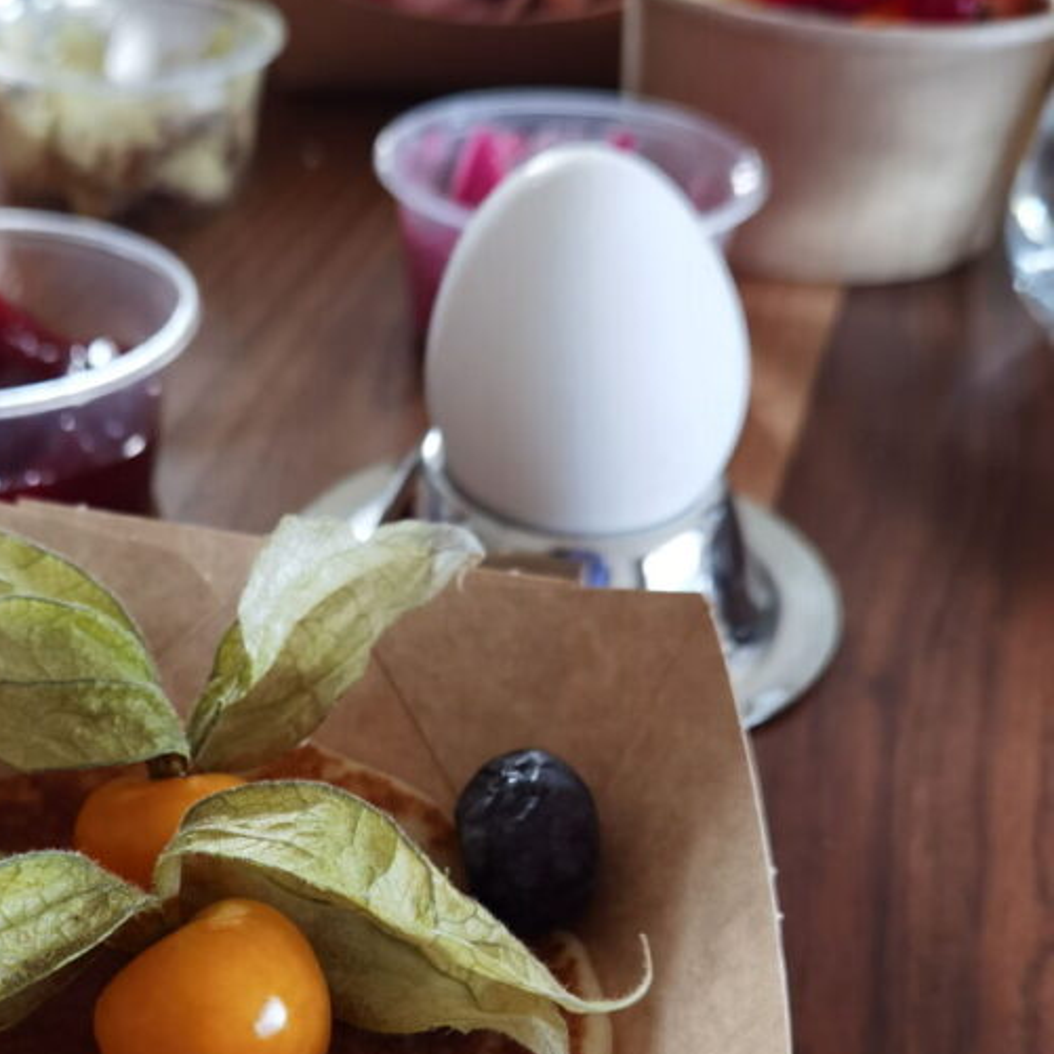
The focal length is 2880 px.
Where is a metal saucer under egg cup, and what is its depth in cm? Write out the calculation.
Location: (684, 556)
Endpoints: (417, 478), (840, 634)
Apparent size = √((840 − 417)² + (634 − 478)²) = 451 px
Real size ≈ 6.8 cm
Distance from the camera = focal length × real size ÷ apparent size = 2880 × 6.8 ÷ 451 = 43.4 cm
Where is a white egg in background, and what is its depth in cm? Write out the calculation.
Location: (585, 348)
Endpoints: (585, 533), (590, 150)
Apparent size = √((590 − 585)² + (533 − 150)²) = 383 px
Real size ≈ 5.6 cm
Distance from the camera = focal length × real size ÷ apparent size = 2880 × 5.6 ÷ 383 = 42.1 cm
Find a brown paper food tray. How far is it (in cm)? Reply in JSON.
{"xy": [413, 38], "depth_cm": 60.4}
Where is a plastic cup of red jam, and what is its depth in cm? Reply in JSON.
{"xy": [3, 421], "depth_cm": 44.4}
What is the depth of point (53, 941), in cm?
34.7
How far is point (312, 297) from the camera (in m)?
0.551
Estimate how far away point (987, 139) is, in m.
0.534
